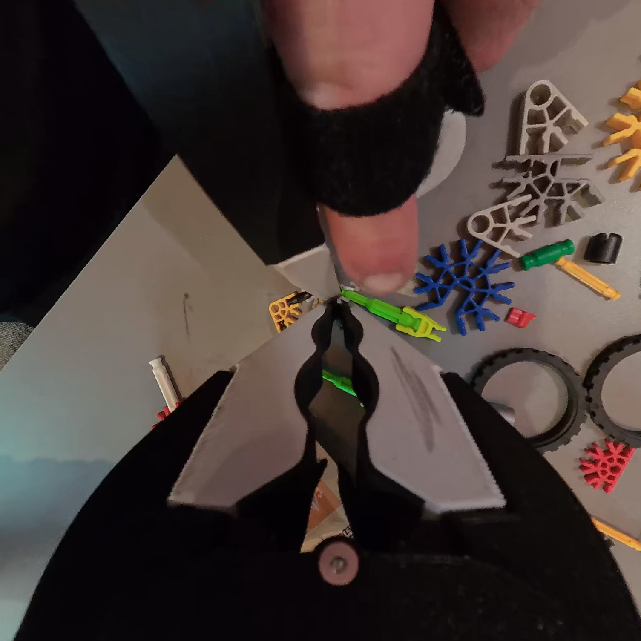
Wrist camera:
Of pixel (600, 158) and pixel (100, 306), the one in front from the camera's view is pixel (600, 158).
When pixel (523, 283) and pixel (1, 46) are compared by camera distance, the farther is pixel (1, 46).
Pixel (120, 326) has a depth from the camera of 189 millimeters.
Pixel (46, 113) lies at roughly 199 millimeters from the camera.
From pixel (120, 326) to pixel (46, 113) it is 118 millimeters.
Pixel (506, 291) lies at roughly 135 millimeters from the camera.
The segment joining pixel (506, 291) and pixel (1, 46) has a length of 254 millimeters.
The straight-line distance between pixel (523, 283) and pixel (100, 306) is 205 millimeters.
